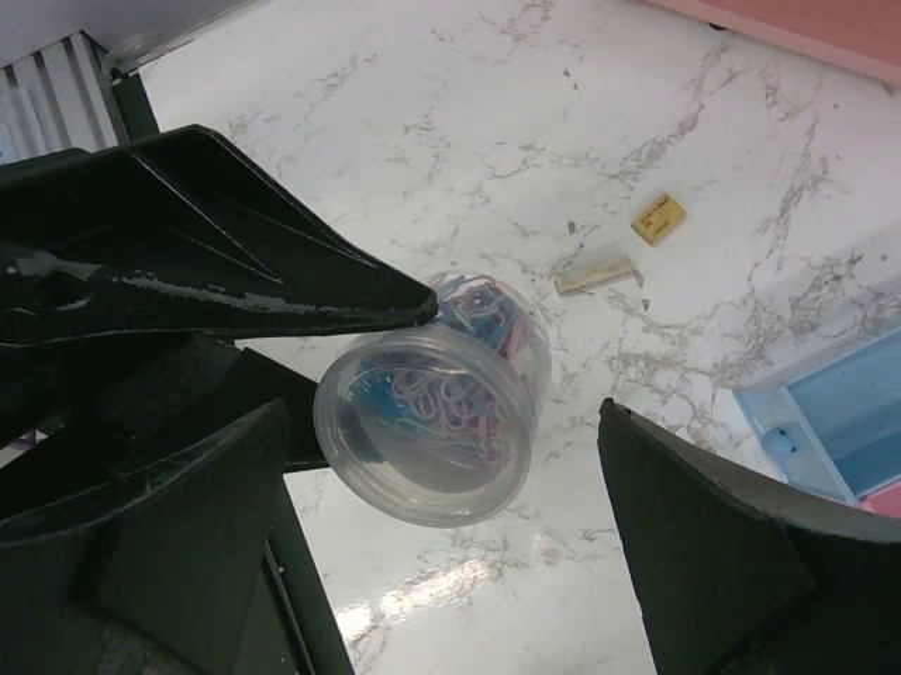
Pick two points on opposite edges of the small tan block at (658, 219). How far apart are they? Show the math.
Physical size ≈ 3.6 cm
Opposite edges: (641, 237), (676, 202)
Size in pixels = sqrt((676 - 641)^2 + (237 - 202)^2) = 49 px
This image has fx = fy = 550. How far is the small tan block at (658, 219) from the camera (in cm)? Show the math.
Distance from the camera = focal length * physical size / size in pixels = 550 * 3.6 / 49 = 40.4 cm
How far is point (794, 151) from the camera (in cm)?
40.4
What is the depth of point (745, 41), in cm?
41.6
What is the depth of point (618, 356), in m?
0.405
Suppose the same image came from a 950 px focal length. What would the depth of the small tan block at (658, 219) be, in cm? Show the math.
Distance from the camera = focal length * physical size / size in pixels = 950 * 3.6 / 49 = 69.8 cm
